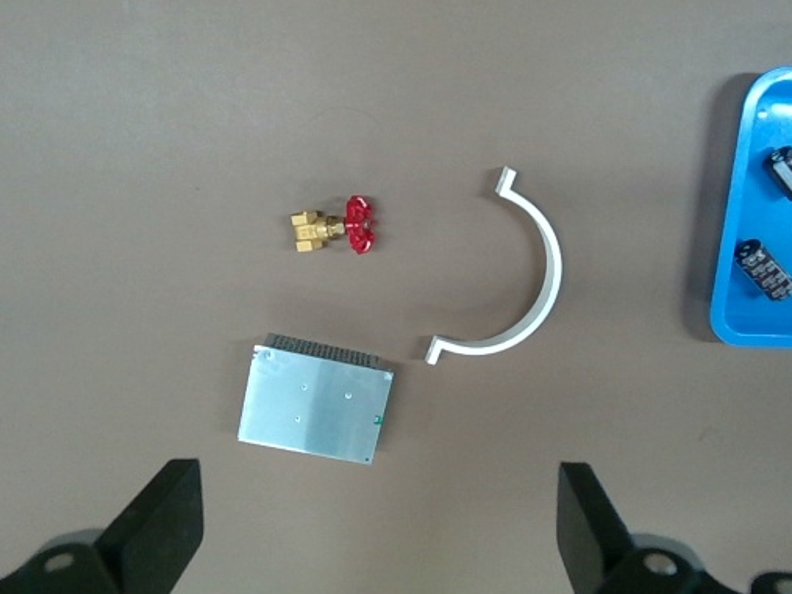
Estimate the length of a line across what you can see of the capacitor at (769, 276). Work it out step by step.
Real size ≈ 6.7 cm
Edge pixels: (741, 244), (786, 295)
Size in the image = √((786 − 741)² + (295 − 244)²) = 68 px
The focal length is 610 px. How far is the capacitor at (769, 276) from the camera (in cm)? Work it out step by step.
Distance from the camera = focal length × real size / size in the image = 610 × 6.7 / 68 = 60.1 cm
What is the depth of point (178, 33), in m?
0.524
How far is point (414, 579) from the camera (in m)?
0.656
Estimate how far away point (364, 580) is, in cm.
65.2
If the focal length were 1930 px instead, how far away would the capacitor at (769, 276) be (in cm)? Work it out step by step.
Distance from the camera = focal length × real size / size in the image = 1930 × 6.7 / 68 = 190.2 cm
